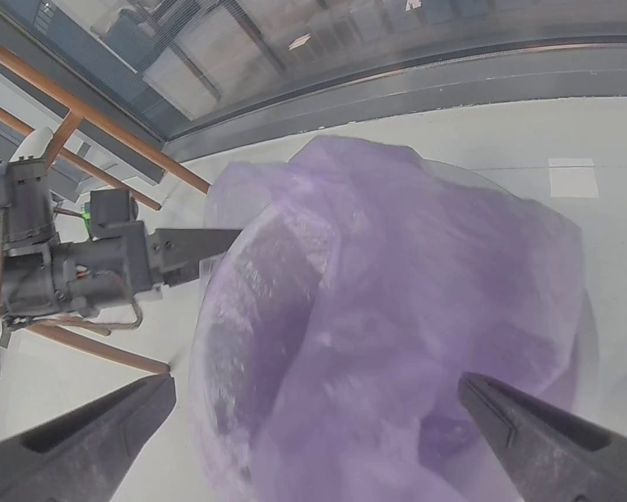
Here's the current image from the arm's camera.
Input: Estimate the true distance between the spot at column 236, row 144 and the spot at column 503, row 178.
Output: 67.3cm
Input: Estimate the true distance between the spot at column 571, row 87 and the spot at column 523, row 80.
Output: 8.1cm
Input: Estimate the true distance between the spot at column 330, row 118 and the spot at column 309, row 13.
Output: 21.9cm
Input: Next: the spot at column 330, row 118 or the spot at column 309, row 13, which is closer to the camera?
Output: the spot at column 309, row 13
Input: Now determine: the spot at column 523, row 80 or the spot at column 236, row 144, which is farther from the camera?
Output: the spot at column 236, row 144
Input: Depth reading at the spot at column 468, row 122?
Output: 42.9cm
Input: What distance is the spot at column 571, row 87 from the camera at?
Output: 34.2cm
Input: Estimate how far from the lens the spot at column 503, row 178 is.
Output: 37.0cm
